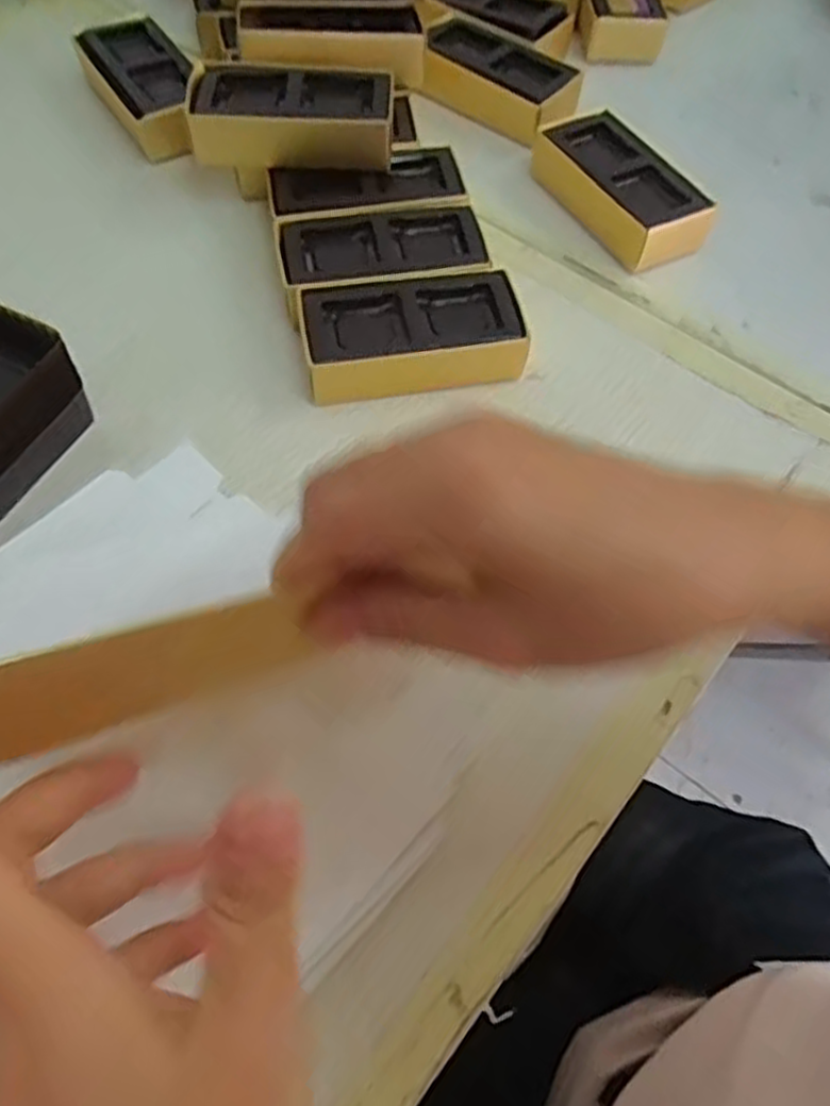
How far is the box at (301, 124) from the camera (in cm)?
46.6
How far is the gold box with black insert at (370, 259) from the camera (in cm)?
44.8
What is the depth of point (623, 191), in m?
0.476
